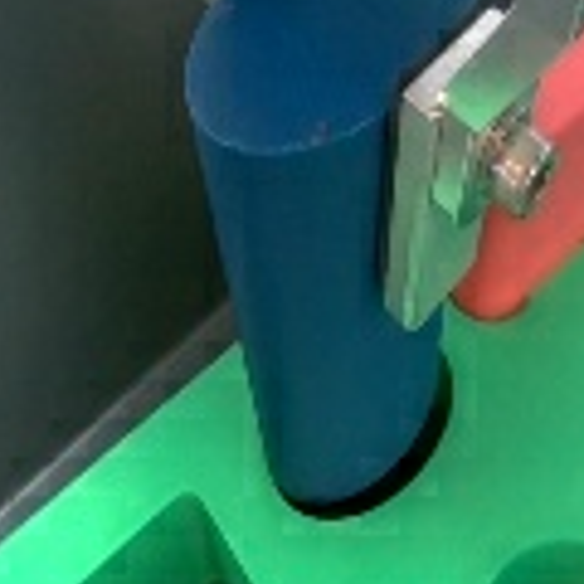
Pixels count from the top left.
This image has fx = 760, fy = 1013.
Operator: How much distance separates the camera from point column 41, row 401? Reply in plain English.
Robot: The depth is 25.2cm.
Operator: closer one? point column 182, row 104 / point column 163, row 547
Reply in plain English.
Robot: Point column 163, row 547, I think.
Operator: Which is at a greater distance from the camera, point column 571, row 284 or point column 367, row 377? Reply in plain English.
Robot: The more distant is point column 571, row 284.
